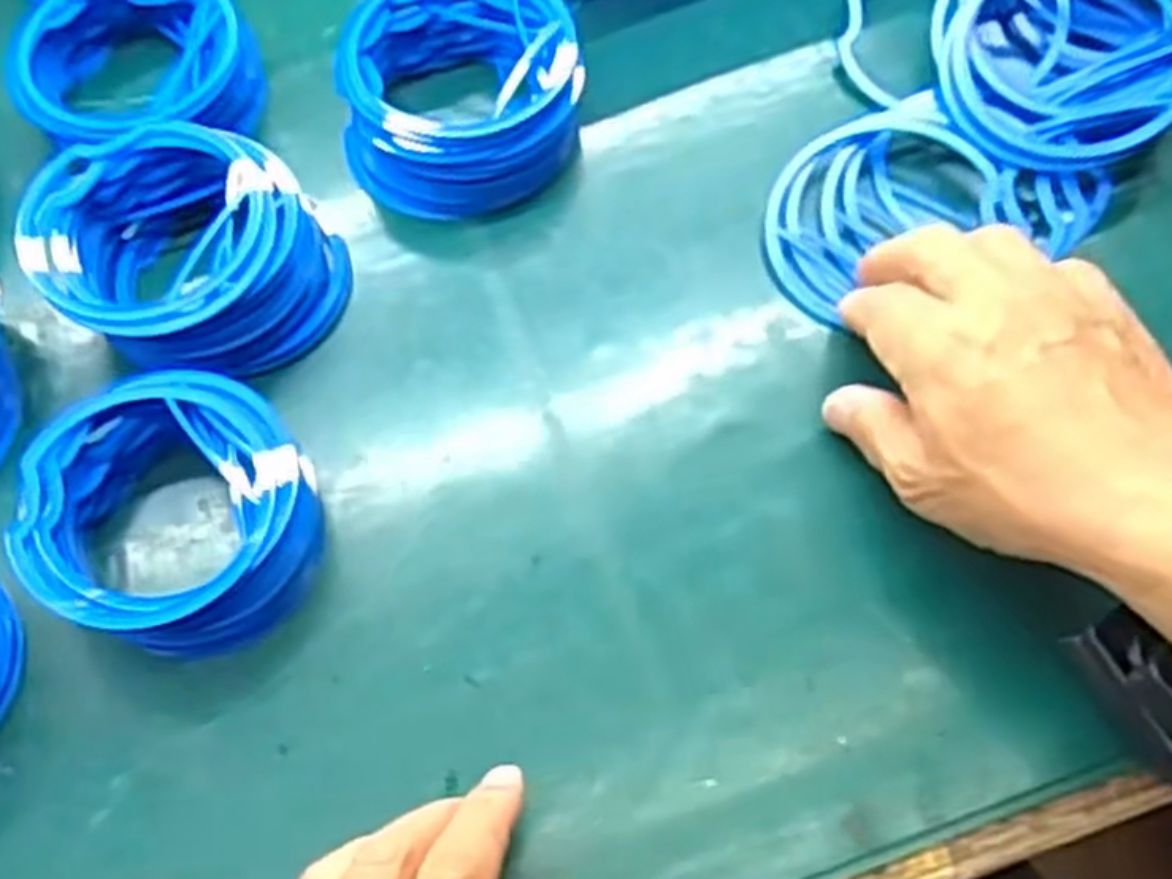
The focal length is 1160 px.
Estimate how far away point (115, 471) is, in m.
0.41
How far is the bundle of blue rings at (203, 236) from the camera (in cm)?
46.3
